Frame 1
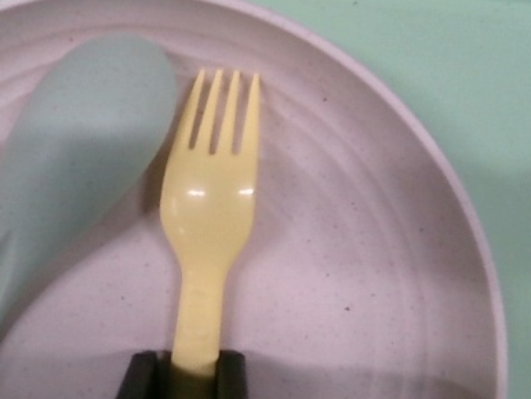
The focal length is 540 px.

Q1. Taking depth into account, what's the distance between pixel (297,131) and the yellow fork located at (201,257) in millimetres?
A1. 45 mm

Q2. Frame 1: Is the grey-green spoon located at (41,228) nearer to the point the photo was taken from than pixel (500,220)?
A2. yes

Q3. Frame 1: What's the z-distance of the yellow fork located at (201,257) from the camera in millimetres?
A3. 149 mm

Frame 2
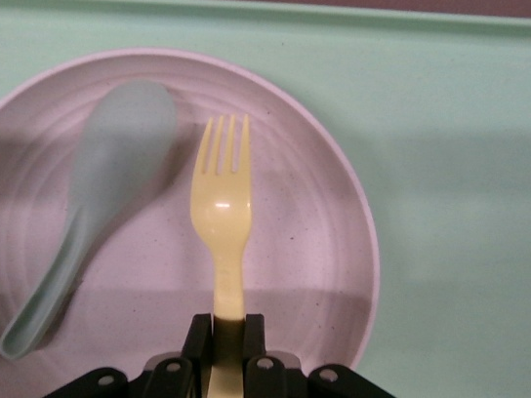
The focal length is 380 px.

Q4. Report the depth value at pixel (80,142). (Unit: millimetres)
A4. 154 mm

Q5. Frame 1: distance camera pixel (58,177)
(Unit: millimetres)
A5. 128 mm

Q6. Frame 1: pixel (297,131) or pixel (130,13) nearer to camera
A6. pixel (130,13)

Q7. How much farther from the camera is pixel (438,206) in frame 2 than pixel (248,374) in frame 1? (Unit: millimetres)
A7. 29 mm

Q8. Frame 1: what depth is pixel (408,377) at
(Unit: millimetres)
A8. 163 mm

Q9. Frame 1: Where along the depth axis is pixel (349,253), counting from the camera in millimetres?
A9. 162 mm

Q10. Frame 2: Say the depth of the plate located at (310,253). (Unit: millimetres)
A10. 190 mm

